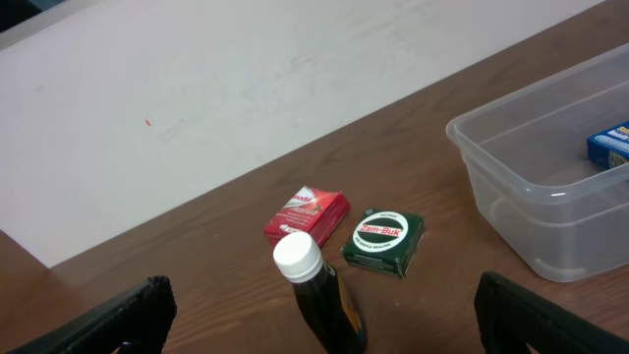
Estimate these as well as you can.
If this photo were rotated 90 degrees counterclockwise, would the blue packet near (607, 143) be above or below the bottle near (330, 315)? above
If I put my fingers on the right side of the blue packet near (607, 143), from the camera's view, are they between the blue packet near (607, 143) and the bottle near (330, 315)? no
